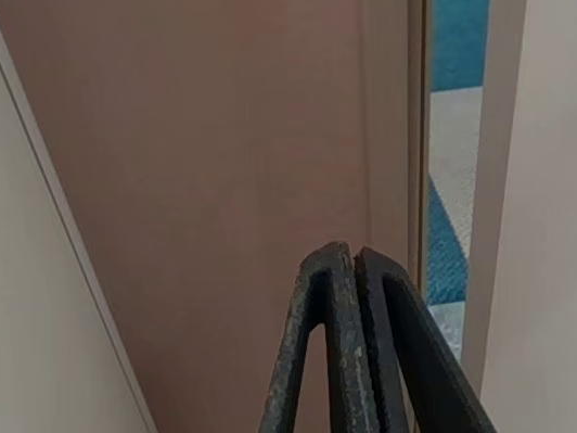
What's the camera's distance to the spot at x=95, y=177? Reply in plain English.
660 mm.
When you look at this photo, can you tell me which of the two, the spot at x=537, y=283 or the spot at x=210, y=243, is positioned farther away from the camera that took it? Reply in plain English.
I think the spot at x=210, y=243.
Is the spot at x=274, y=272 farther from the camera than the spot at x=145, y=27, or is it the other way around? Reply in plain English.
I think the spot at x=274, y=272.
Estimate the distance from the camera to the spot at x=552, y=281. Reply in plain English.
596 mm or so.
